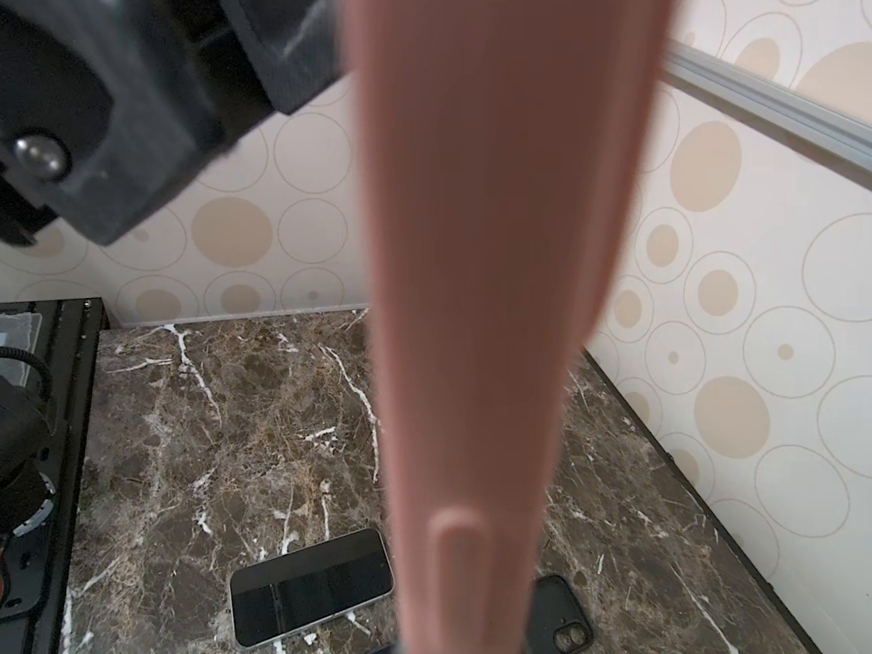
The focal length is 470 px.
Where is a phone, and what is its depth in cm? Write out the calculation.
Pixel: (315, 584)
Edges: (296, 551), (320, 622)
Size in the image = √((320 − 296)² + (622 − 551)²) = 75 px
Actual size ≈ 6.8 cm
Depth = focal length × actual size / size in the image = 470 × 6.8 / 75 = 42.6 cm
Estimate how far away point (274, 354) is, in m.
0.66
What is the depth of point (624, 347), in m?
0.79
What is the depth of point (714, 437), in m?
0.66
